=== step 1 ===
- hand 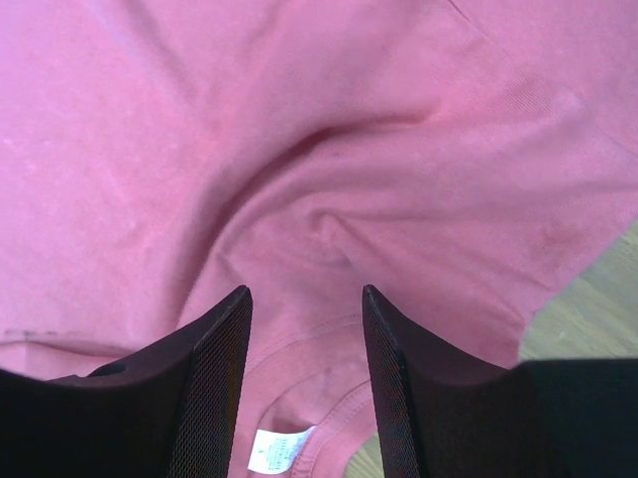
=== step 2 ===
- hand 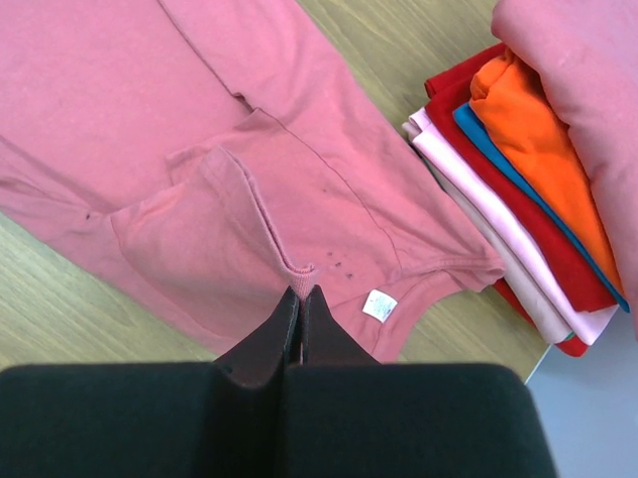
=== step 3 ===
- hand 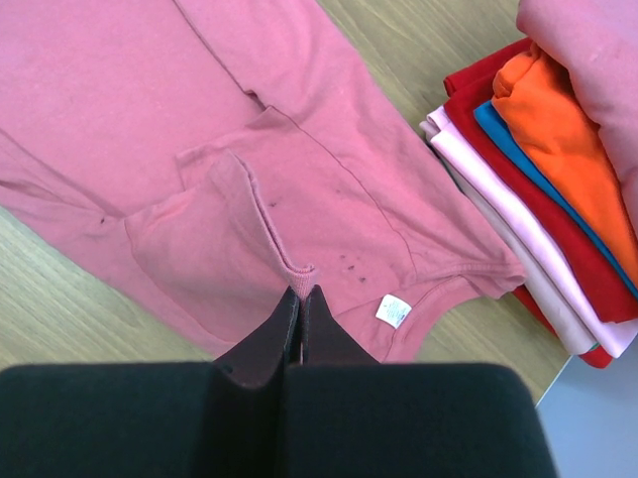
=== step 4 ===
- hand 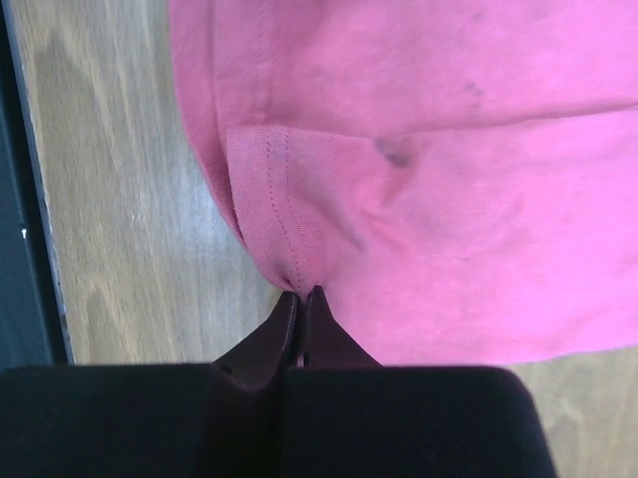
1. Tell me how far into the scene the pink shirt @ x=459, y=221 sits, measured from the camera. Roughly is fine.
163 millimetres
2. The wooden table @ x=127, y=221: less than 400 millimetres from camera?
Yes
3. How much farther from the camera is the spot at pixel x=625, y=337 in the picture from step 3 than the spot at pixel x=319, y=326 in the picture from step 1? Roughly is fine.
127 millimetres
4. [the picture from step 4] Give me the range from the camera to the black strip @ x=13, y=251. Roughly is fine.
179 millimetres
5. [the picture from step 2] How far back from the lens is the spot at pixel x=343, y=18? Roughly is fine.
406 millimetres
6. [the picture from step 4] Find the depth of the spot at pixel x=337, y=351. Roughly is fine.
86 millimetres
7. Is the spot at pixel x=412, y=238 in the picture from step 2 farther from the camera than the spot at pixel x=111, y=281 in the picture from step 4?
Yes
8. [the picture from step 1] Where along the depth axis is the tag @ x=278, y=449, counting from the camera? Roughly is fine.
204 millimetres
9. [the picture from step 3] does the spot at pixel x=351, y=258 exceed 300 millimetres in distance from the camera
Yes
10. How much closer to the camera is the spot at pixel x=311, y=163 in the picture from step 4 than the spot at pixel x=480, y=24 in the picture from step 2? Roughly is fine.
292 millimetres
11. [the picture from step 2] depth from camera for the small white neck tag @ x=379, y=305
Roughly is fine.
387 millimetres
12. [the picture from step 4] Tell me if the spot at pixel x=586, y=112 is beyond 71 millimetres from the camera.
Yes
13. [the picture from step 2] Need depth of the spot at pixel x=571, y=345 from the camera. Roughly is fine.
404 millimetres
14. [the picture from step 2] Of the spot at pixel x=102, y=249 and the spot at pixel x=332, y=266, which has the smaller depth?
The spot at pixel x=102, y=249
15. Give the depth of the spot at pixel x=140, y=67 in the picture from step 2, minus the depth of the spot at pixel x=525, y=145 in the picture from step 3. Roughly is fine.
61 millimetres
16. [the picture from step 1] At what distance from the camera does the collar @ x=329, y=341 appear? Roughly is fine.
201 millimetres
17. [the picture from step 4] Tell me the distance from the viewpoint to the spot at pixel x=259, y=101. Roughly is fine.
151 millimetres
